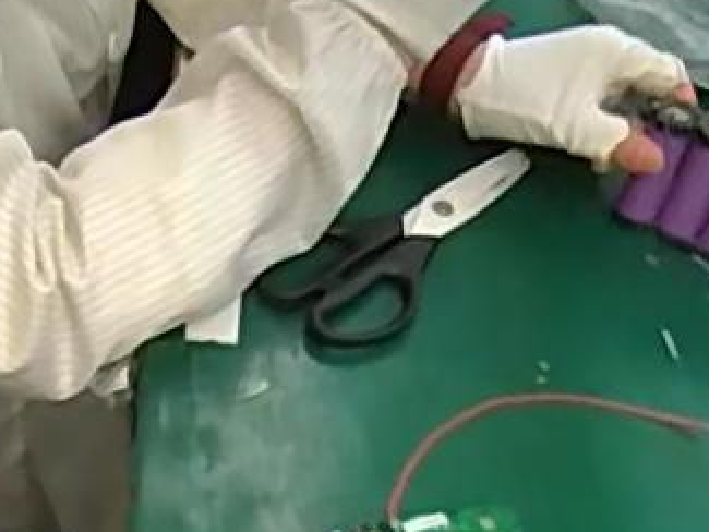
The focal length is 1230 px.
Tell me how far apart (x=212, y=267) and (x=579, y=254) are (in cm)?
21.5

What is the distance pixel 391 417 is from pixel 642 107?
0.229 meters

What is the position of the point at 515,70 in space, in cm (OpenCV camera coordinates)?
(8.5, -10.6, 68.4)

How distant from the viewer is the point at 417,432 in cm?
58.5

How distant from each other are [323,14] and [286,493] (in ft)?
0.792

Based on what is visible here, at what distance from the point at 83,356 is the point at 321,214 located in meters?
0.145

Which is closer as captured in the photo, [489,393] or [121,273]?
[121,273]

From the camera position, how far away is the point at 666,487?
0.594 m

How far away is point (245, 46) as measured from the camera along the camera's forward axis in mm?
609

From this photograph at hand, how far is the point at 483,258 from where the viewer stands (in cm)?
68.1

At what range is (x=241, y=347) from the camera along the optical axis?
60.8 cm

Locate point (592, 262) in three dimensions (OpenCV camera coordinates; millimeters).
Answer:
(123, -3, 691)

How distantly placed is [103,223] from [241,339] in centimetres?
9.8

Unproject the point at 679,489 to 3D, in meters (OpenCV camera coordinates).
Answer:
(0.142, 0.099, 0.596)

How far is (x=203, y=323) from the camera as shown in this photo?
1.983ft

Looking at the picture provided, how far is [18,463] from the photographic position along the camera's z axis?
0.830 meters

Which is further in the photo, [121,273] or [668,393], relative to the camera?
[668,393]

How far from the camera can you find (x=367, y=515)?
1.796 ft

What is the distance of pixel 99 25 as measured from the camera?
734mm

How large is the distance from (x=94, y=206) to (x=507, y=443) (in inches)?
8.59
